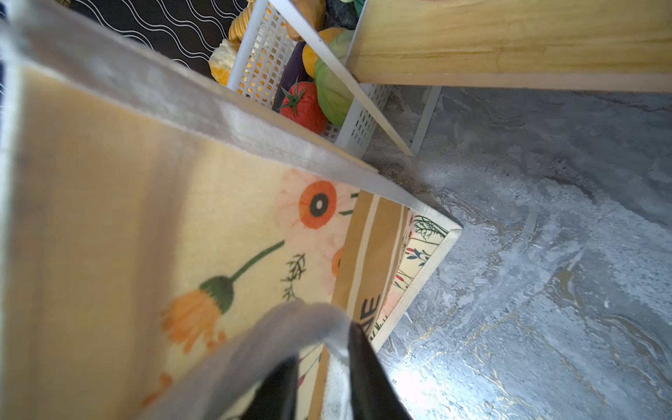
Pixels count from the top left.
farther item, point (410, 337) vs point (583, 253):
point (410, 337)
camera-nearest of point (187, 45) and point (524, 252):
point (524, 252)
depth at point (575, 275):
19.8 centimetres
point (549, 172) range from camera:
21.8 centimetres
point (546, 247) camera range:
21.1 centimetres
